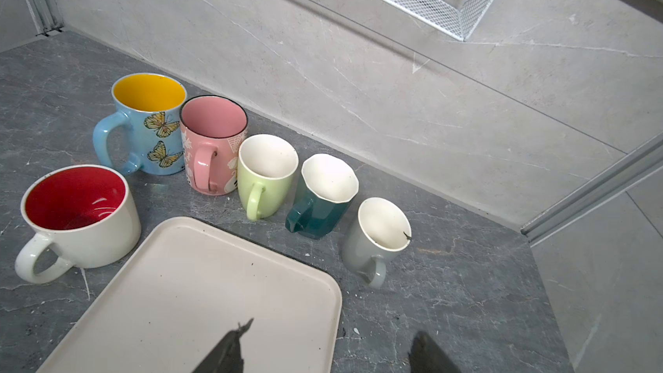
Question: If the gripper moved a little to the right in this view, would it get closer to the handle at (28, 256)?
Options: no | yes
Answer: no

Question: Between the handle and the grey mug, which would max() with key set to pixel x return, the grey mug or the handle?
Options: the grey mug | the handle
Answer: the grey mug

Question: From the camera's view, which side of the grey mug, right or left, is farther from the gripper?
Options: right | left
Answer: right

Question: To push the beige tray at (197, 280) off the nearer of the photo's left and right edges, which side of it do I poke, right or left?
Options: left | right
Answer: right

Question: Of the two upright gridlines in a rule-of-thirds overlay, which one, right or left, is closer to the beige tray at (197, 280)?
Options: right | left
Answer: left

